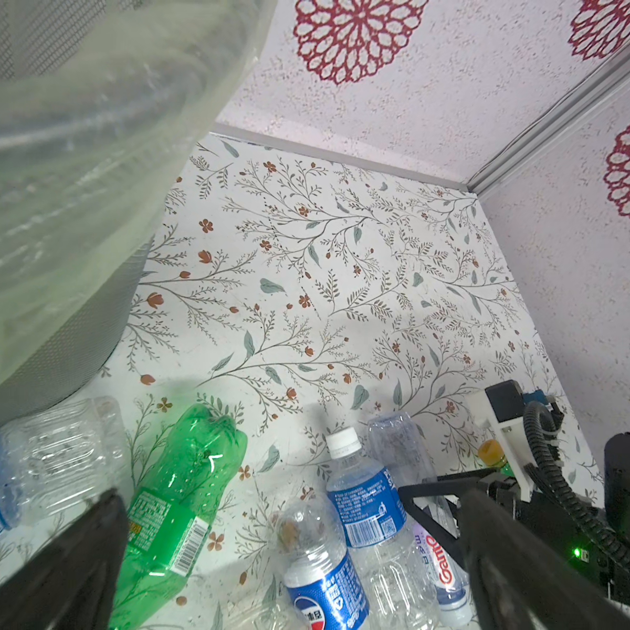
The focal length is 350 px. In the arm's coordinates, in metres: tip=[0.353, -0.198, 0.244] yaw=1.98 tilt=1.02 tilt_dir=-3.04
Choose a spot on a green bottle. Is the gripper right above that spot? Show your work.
Green bottle: pixel (176, 502)
Spot straight below the gripper: (184, 510)
Error right in the image ≈ -0.007 m
Error up in the image ≈ 0.005 m
Image right, in the arm's axes = (cos(yaw), sin(yaw)) = (cos(1.98), sin(1.98)) = (-0.398, 0.917)
Image up, in the arm's axes = (-sin(yaw), cos(yaw)) = (-0.917, -0.398)
Move = error right × image right + error up × image up = -0.007 × (-0.398, 0.917) + 0.005 × (-0.917, -0.398) = (-0.002, -0.008) m
New position = tip + move = (0.353, -0.198) + (-0.002, -0.008) = (0.351, -0.206) m
Length of the move = √((-0.002)² + (-0.008)²) = 0.008 m
Lined up (within 0.02 m)? 0.008 < 0.02, so yes
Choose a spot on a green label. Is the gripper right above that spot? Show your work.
Green label: pixel (168, 532)
Spot straight below the gripper: (184, 510)
Error right in the image ≈ -0.008 m
Error up in the image ≈ -0.012 m
Image right, in the arm's axes = (cos(yaw), sin(yaw)) = (cos(1.98), sin(1.98)) = (-0.398, 0.917)
Image up, in the arm's axes = (-sin(yaw), cos(yaw)) = (-0.917, -0.398)
Move = error right × image right + error up × image up = -0.008 × (-0.398, 0.917) + (-0.012) × (-0.917, -0.398) = (0.014, -0.003) m
New position = tip + move = (0.353, -0.198) + (0.014, -0.003) = (0.367, -0.201) m
Length of the move = √(0.014² + (-0.003)²) = 0.014 m
Lined up (within 0.02 m)? 0.014 < 0.02, so yes
